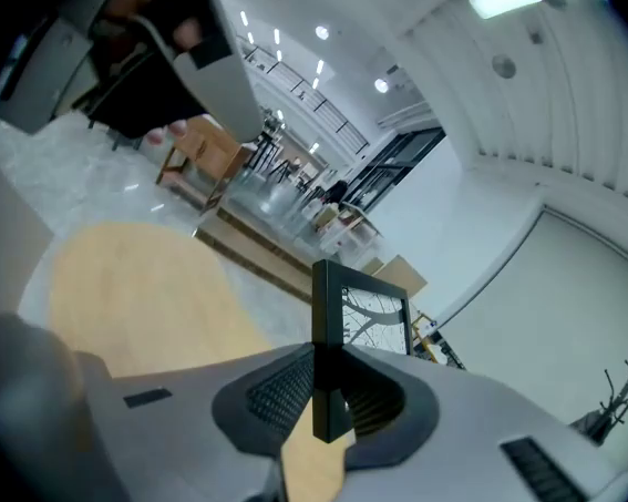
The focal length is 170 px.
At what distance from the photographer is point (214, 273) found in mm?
530

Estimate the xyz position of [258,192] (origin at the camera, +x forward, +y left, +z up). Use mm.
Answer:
(2341, 815, 860)

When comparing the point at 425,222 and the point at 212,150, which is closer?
the point at 212,150

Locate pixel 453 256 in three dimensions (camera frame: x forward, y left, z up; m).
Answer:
(1.422, -1.469, -0.044)

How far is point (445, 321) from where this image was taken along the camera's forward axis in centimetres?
128.1

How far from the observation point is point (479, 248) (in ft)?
3.989

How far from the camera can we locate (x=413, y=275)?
169.7 centimetres

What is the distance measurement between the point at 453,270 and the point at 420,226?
0.877 metres

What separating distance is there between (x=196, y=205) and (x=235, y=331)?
1.617 metres

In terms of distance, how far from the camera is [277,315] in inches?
49.70

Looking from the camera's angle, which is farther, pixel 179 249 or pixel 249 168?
pixel 249 168

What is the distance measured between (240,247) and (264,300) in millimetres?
507

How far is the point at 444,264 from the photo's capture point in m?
1.462

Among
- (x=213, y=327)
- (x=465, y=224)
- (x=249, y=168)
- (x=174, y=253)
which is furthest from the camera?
(x=249, y=168)

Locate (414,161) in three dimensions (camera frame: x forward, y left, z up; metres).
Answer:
(3.538, -2.517, 2.328)

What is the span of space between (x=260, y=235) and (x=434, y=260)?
6.224 feet

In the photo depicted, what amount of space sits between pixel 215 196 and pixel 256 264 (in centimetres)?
82.6

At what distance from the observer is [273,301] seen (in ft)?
4.401

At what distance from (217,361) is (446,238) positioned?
2.212m

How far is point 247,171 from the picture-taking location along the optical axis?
113.18 inches

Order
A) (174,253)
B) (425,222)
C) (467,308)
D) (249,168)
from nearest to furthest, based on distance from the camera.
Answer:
(174,253)
(467,308)
(425,222)
(249,168)

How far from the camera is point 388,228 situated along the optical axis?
100.73 inches
